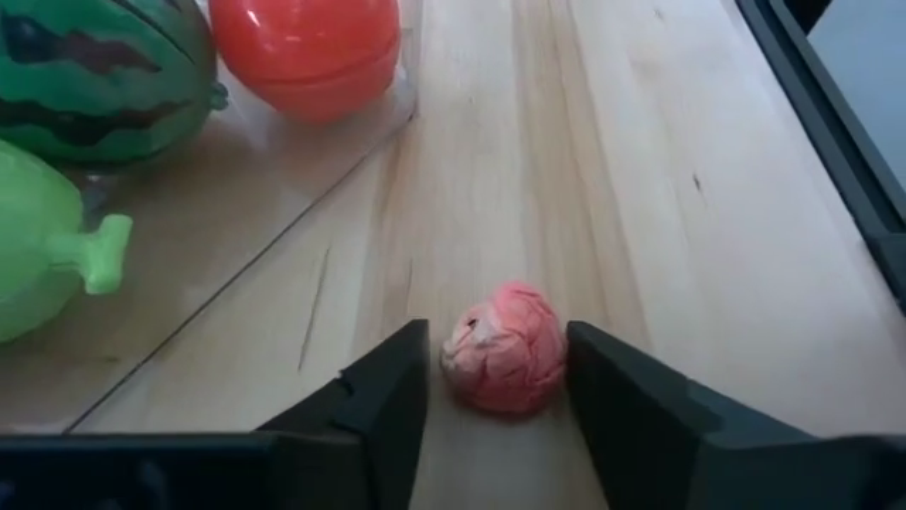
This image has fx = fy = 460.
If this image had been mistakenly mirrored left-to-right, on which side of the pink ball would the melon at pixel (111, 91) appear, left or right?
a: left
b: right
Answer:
b
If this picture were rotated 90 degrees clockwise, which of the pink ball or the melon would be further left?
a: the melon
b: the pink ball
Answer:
b
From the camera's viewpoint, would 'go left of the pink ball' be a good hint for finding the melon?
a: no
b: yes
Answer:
b
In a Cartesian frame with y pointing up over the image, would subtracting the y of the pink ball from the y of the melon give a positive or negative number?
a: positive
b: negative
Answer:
a
